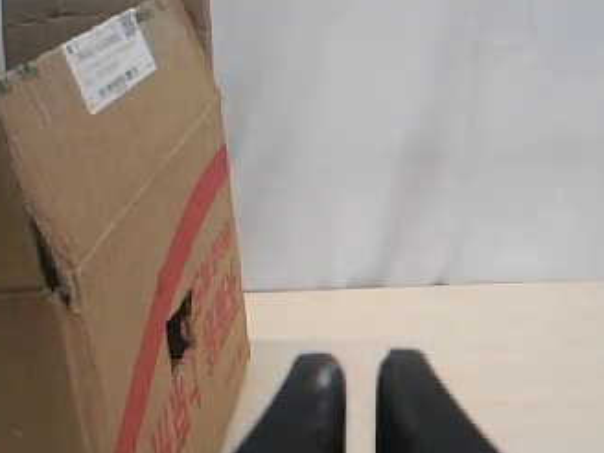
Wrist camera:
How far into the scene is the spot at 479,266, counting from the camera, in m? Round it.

0.73 m

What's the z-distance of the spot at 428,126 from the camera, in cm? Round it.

67 cm

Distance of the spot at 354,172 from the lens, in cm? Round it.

69 cm

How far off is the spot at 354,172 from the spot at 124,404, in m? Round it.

0.38 m

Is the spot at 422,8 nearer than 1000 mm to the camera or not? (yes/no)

yes

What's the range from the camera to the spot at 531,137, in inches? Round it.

27 in

